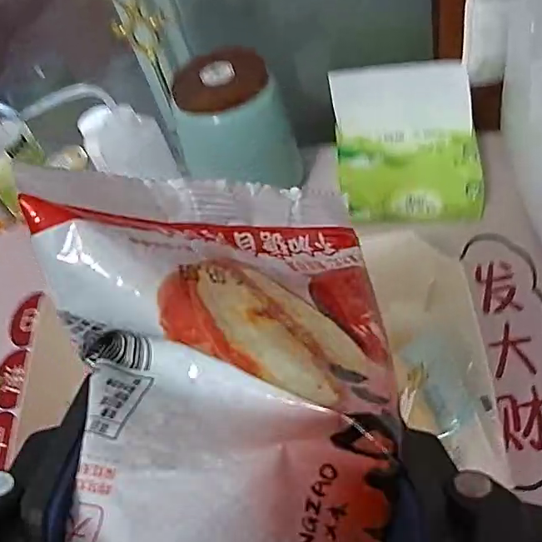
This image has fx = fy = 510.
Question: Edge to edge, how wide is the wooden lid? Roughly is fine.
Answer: Approx. 8 cm.

